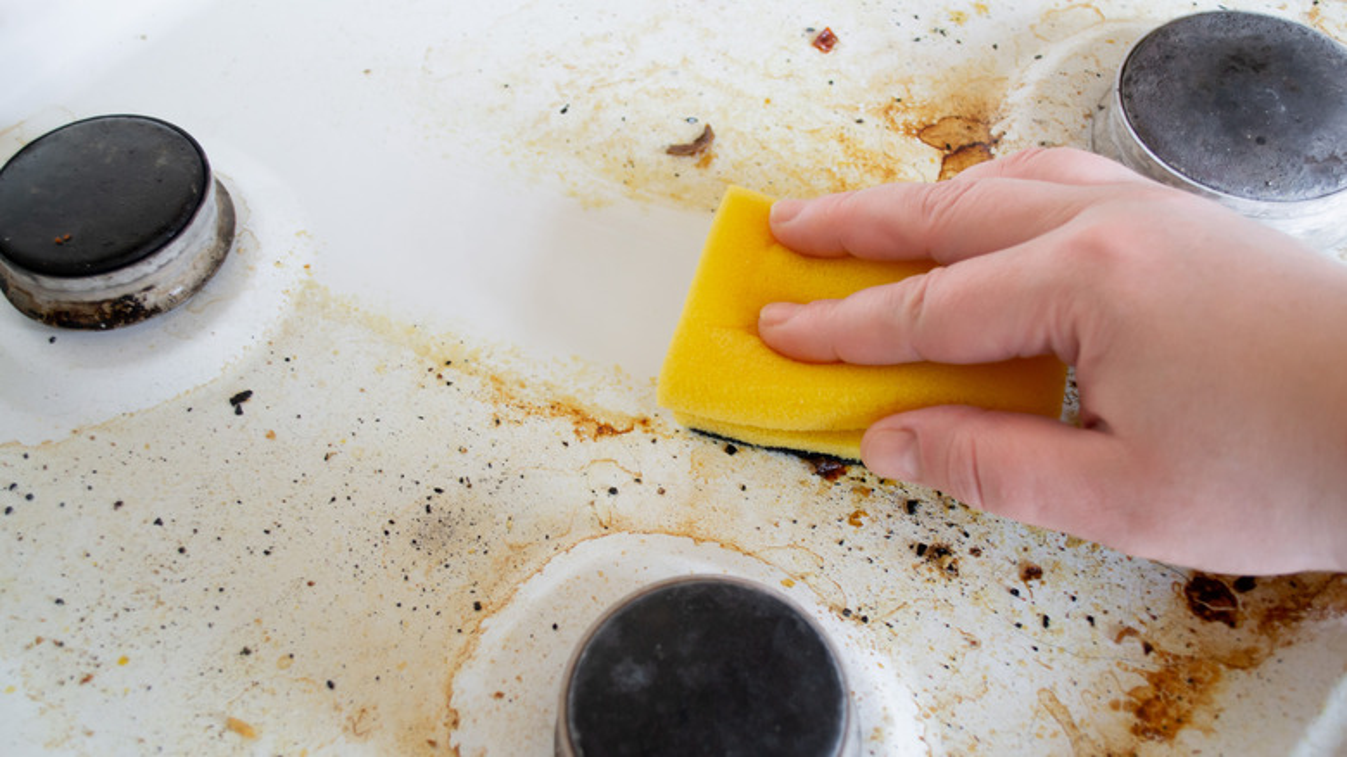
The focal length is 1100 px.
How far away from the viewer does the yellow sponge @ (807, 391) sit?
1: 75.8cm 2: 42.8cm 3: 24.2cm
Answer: 3
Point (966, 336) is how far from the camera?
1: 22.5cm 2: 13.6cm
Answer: 1
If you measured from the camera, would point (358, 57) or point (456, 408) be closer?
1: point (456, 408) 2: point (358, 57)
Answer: 1
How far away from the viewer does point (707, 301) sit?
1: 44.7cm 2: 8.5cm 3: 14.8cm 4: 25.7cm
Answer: 4
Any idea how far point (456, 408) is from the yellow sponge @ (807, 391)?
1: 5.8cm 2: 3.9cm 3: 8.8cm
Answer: 3
